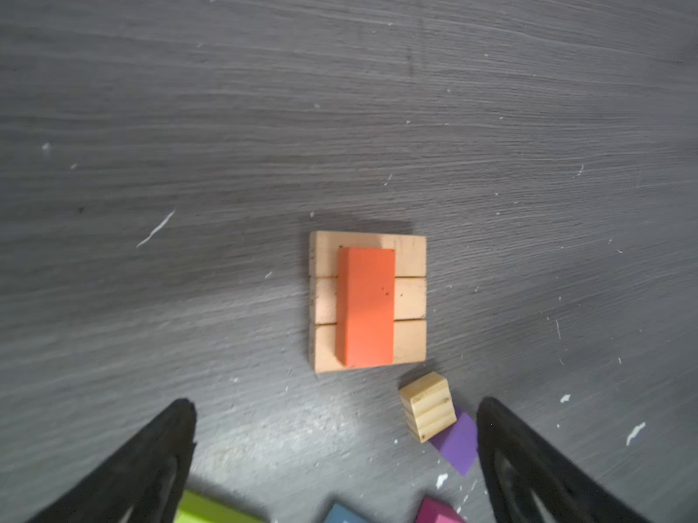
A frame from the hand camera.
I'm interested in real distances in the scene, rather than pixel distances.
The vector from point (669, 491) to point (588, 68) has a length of 41.4 cm.
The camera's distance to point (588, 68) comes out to 28.9 cm.
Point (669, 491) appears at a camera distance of 33.6 cm.
